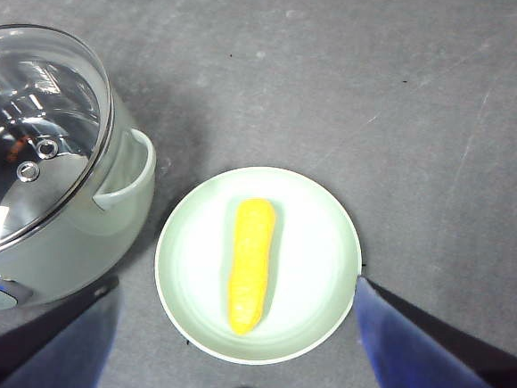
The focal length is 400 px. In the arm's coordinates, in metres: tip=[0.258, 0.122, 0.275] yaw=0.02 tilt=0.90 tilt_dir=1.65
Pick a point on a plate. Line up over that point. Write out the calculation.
Plate: pixel (315, 247)
Going straight down, the gripper lands at: (257, 386)
Offset right in the image ≈ 0.062 m
Offset up in the image ≈ 0.127 m
Image right, in the arm's axes = (cos(yaw), sin(yaw)) = (cos(0.02), sin(0.02)) = (1.000, 0.020)
Image up, in the arm's axes = (-sin(yaw), cos(yaw)) = (-0.020, 1.000)
Move = offset right · image right + offset up · image up = 0.062 · (1.000, 0.020) + 0.127 · (-0.020, 1.000) = (0.059, 0.128) m
Target = tip + move = (0.258, 0.122) + (0.059, 0.128) = (0.317, 0.250) m
Distance to move = √(0.059² + 0.128²) = 0.141 m
Lined up before the move (within 0.02 m)? 0.141 ≥ 0.02, so no
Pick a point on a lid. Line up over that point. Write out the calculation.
Lid: pixel (28, 128)
Going straight down, the gripper lands at: (257, 386)
Offset right in the image ≈ -0.249 m
Offset up in the image ≈ 0.258 m
Image right, in the arm's axes = (cos(yaw), sin(yaw)) = (cos(0.02), sin(0.02)) = (1.000, 0.020)
Image up, in the arm's axes = (-sin(yaw), cos(yaw)) = (-0.020, 1.000)
Move = offset right · image right + offset up · image up = -0.249 · (1.000, 0.020) + 0.258 · (-0.020, 1.000) = (-0.254, 0.253) m
Target = tip + move = (0.258, 0.122) + (-0.254, 0.253) = (0.004, 0.375) m
Distance to move = √((-0.254)² + 0.253²) = 0.359 m
Lined up before the move (within 0.02 m)? 0.359 ≥ 0.02, so no
